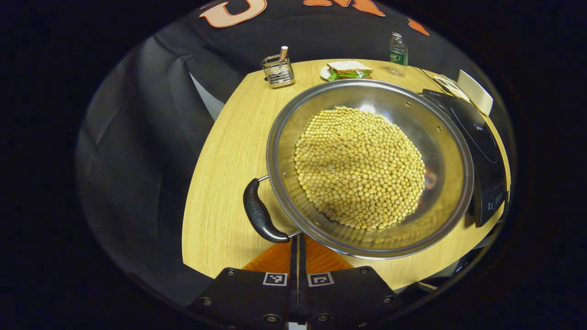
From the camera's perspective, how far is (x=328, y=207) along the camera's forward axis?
0.153 metres

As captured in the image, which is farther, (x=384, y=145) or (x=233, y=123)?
(x=233, y=123)

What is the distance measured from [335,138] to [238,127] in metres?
0.200

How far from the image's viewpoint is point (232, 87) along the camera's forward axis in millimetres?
586

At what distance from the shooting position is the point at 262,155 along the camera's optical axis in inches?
8.88

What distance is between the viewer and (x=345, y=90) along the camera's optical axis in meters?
0.192

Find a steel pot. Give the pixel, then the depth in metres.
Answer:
[271, 151], 0.148 metres

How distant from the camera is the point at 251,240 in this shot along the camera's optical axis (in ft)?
0.517

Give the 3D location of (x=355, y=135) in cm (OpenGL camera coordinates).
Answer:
(9.1, 5.1, -19.7)

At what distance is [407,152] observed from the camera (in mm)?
160

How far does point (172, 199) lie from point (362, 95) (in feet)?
2.367

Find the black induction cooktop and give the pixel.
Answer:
(477, 146)

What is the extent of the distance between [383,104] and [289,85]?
0.253m

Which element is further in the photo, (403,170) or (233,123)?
(233,123)

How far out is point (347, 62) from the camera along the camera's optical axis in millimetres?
293

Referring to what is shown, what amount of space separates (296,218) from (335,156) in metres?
0.110

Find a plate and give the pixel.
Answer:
[325,73]

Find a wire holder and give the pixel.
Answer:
(279,70)

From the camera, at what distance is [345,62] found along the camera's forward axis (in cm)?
29.9

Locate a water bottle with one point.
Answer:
(398,54)

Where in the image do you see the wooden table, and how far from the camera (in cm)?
(229, 151), 25.0 cm

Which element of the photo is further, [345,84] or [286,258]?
[345,84]

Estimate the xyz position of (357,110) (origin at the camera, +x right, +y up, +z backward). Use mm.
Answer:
(107, 106, -207)
